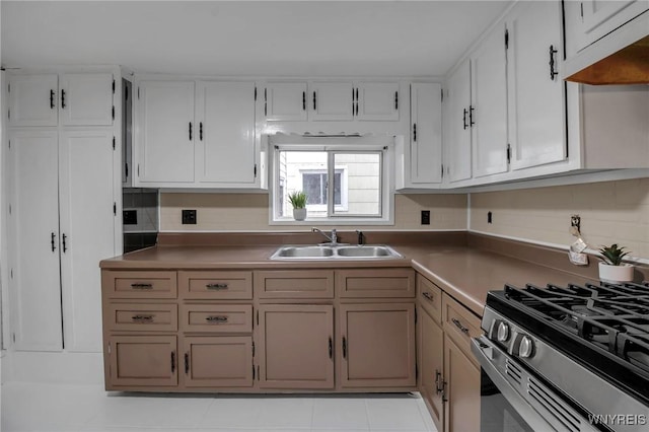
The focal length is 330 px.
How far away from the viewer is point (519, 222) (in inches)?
81.3

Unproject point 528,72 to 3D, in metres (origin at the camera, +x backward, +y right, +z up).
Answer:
(-1.44, 0.88, 0.62)

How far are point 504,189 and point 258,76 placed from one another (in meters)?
1.90

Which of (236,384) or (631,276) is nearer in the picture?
(631,276)

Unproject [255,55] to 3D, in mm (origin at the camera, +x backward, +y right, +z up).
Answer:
(-2162, -449, 1039)

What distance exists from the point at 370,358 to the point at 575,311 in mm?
1413

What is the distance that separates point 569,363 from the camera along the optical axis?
0.70 m

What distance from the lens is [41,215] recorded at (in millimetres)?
2324

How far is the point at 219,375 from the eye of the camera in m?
2.06

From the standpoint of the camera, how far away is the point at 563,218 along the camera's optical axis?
5.57 feet

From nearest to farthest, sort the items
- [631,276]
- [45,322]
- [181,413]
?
[631,276]
[181,413]
[45,322]

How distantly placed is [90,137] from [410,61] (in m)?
2.25

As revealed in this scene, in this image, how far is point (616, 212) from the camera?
1398mm

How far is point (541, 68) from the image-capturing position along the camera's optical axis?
1.36 m

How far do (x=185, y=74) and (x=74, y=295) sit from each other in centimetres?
174

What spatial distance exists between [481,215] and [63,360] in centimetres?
319

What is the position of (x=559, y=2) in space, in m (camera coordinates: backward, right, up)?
(-1.26, 0.88, 0.80)

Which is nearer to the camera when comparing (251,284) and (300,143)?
(251,284)

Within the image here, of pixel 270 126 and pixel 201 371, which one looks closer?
pixel 201 371

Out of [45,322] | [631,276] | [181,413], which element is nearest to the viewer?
[631,276]

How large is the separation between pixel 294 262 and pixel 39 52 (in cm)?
211

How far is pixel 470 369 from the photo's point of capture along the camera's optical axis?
4.18ft

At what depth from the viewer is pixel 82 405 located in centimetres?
206
